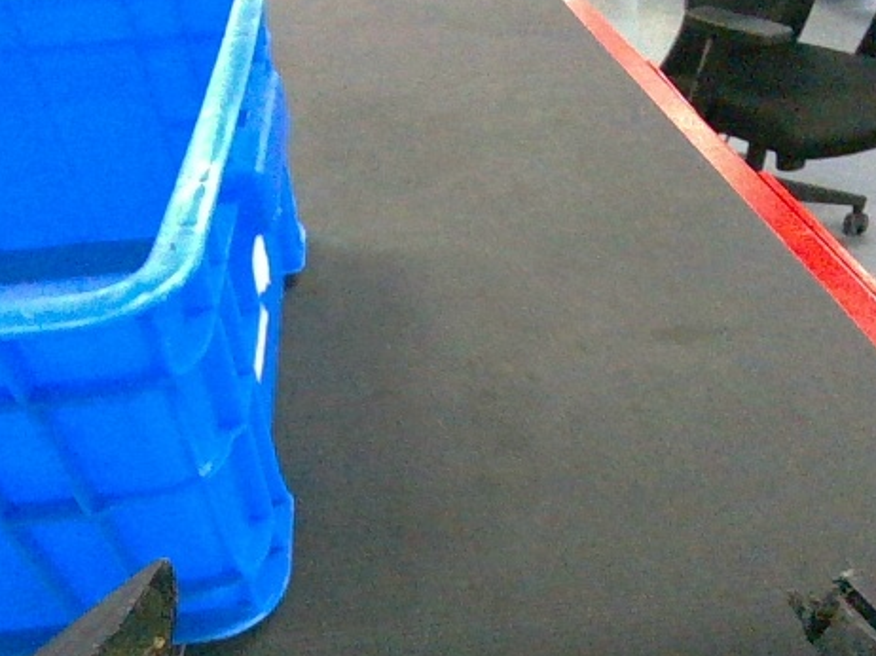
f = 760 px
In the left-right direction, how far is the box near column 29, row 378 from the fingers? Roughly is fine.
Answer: My estimate is 12 cm to the left.
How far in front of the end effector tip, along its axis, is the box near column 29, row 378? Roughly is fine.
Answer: Roughly 10 cm.
